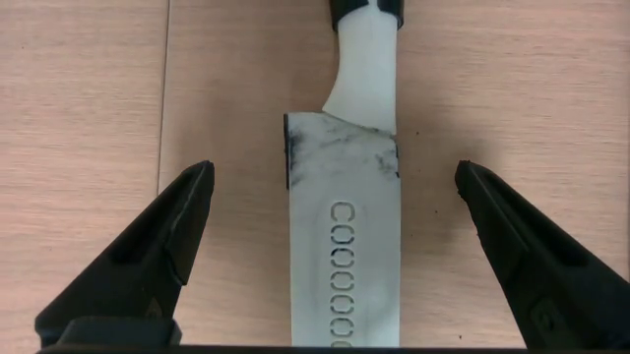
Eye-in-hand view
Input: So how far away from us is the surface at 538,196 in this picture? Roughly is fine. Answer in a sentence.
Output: It's roughly 150 millimetres from the lens.
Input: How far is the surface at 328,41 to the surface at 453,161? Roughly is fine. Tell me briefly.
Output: Around 81 millimetres, point to point.
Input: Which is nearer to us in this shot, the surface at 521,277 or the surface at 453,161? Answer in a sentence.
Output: The surface at 521,277 is closer to the camera.
